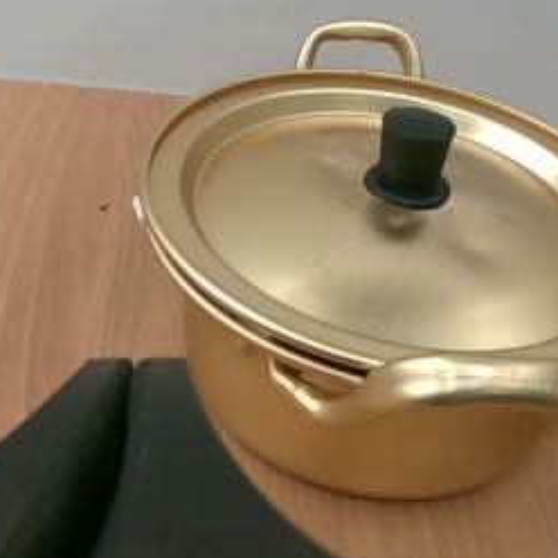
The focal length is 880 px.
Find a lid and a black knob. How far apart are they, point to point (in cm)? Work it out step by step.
Lid: at (444, 228), depth ~ 26.9 cm
Black knob: at (406, 178), depth ~ 27.4 cm
Offset across the image ~ 1.9 cm
Depth offset = 27.4 - 26.9 = 0.5 cm
Straight-line distance = sqrt(offset across the image**2 + depth offset**2) = sqrt(1.9**2 + 0.5**2) = 2.0 cm
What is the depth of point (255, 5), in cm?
46.6
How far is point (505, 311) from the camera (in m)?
0.245
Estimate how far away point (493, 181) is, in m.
0.302
